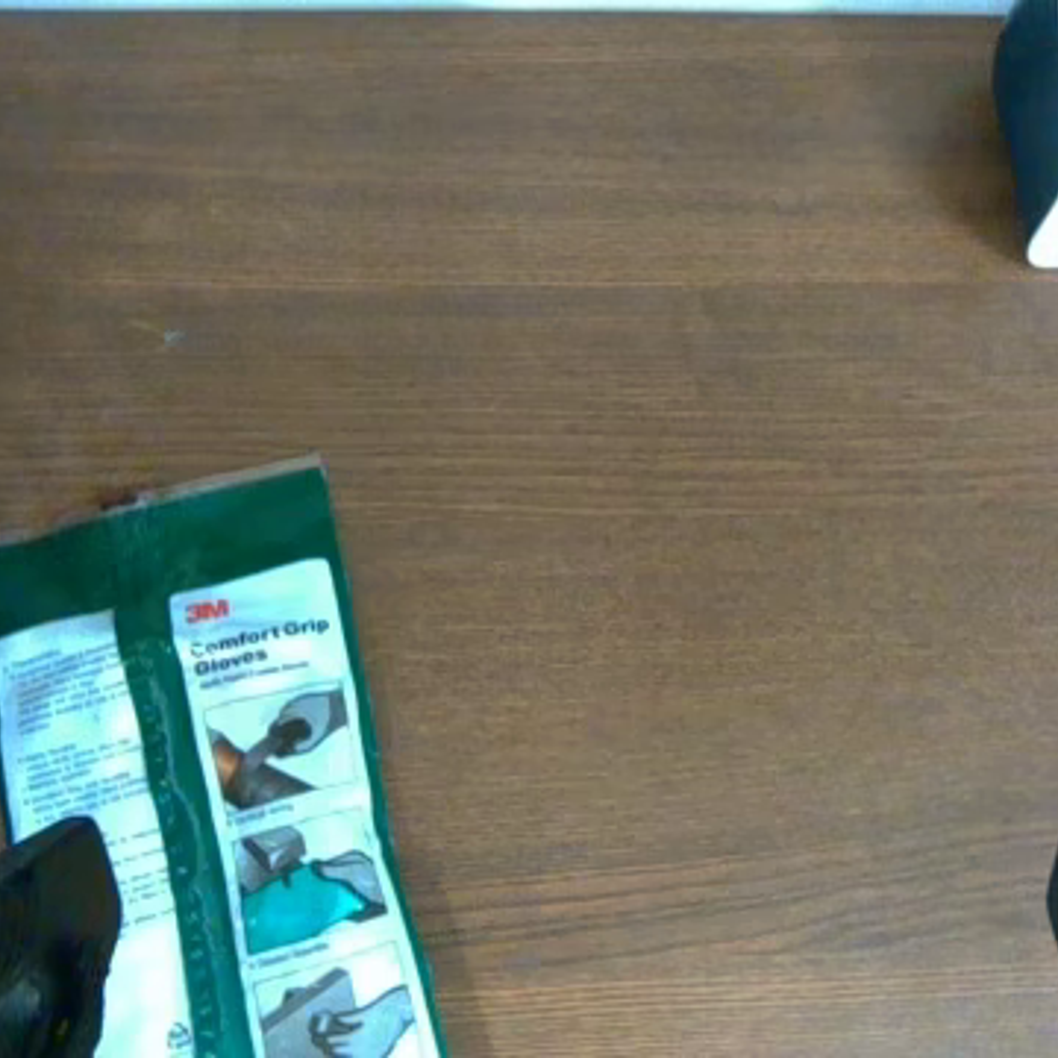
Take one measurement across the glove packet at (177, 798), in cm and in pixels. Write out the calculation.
True size ~ 13.4 cm
Edge pixels: (9, 834), (375, 758)
Size in the image = sqrt((375 - 9)**2 + (834 - 758)**2) = 374 px
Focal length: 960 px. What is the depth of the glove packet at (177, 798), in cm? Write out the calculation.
Distance from the camera = focal length * true size / size in the image = 960 * 13.4 / 374 = 34.4 cm
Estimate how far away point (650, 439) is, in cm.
40.2
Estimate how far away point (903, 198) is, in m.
0.440
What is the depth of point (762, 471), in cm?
40.1
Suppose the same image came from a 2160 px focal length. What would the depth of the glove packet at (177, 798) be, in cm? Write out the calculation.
Distance from the camera = focal length * true size / size in the image = 2160 * 13.4 / 374 = 77.4 cm
